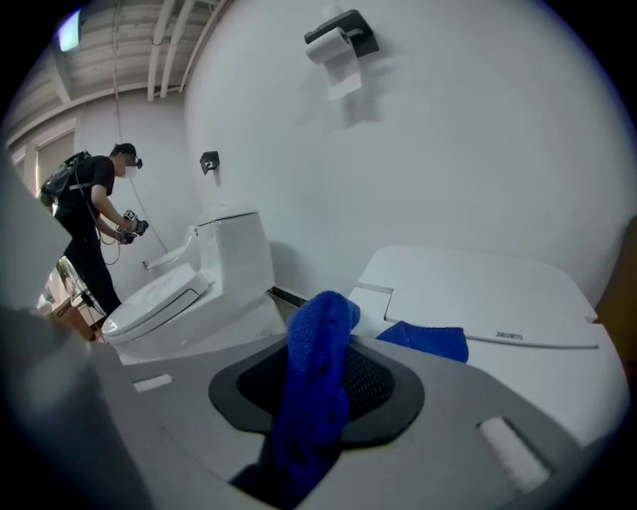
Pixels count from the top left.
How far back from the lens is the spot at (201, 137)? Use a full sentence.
The spot at (201, 137) is at a depth of 97.1cm.
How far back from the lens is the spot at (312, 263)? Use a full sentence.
The spot at (312, 263) is at a depth of 66.8cm.
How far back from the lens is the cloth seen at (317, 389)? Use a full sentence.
The cloth seen at (317, 389) is at a depth of 7.2cm.
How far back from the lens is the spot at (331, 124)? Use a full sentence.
The spot at (331, 124) is at a depth of 37.1cm.
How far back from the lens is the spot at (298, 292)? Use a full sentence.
The spot at (298, 292) is at a depth of 83.9cm.
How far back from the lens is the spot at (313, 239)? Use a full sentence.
The spot at (313, 239) is at a depth of 61.0cm.
